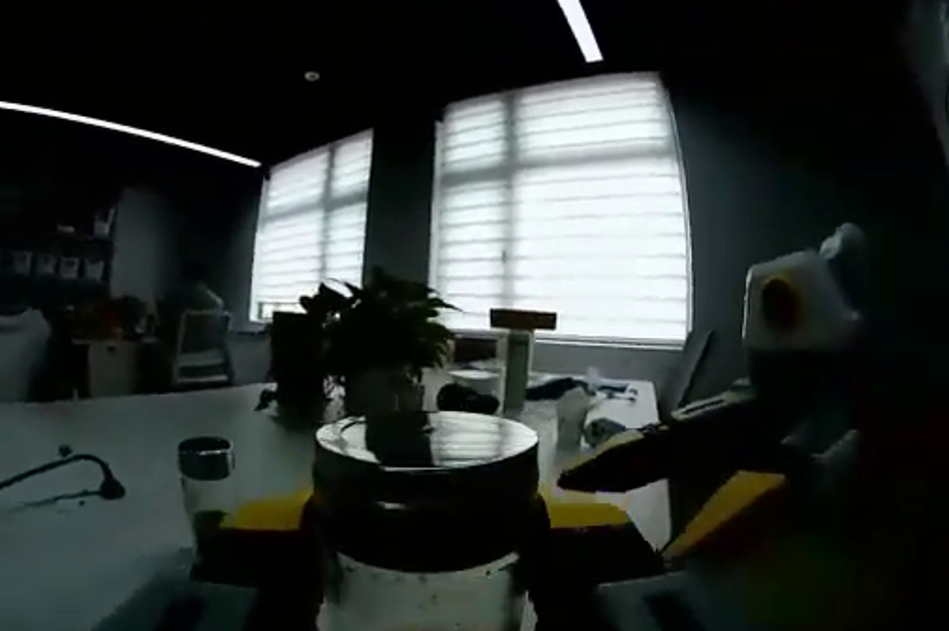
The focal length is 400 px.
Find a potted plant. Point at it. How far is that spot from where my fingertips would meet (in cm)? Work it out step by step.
Where the fingertips would meet: pixel (420, 471), depth ≈ 12.4 cm
Potted plant: pixel (384, 333), depth ≈ 91.7 cm
Ahead = object depth − fingertip depth = 91.7 − 12.4 = 79.3 cm
Right of the fingertips ≈ -9.9 cm
Down from the fingertips ≈ -1.7 cm
Straight-line distance = √(ahead² + right² + down²) = √(79.3² + (-9.9)² + (-1.7)²) = 79.9 cm
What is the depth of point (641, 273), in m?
2.035
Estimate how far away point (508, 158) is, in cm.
251.6
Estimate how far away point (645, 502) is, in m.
0.454
